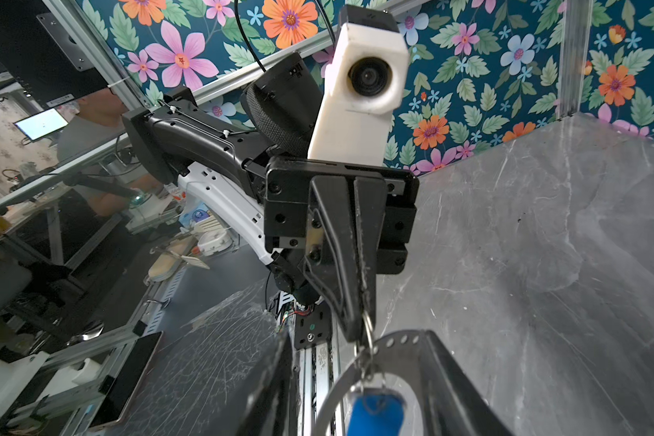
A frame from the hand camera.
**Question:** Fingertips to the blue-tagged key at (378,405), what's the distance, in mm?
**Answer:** About 31 millimetres

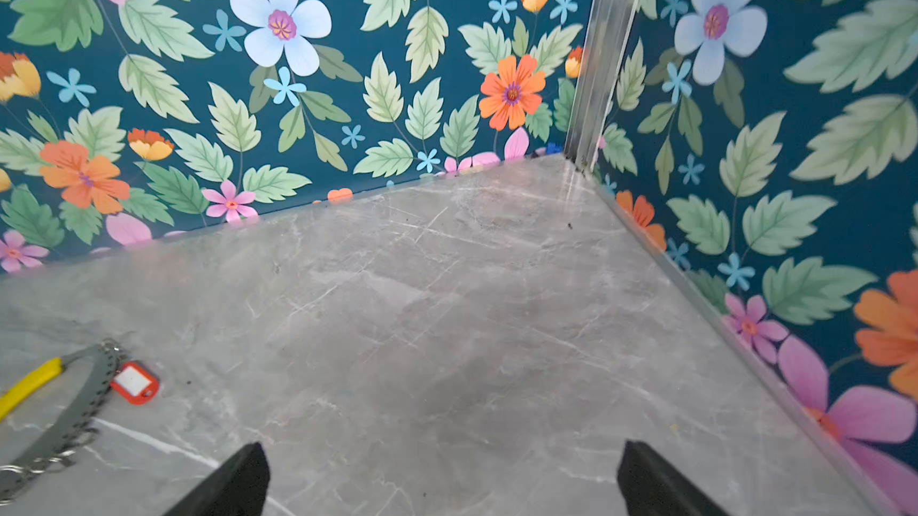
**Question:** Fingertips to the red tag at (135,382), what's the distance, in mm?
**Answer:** About 340 millimetres

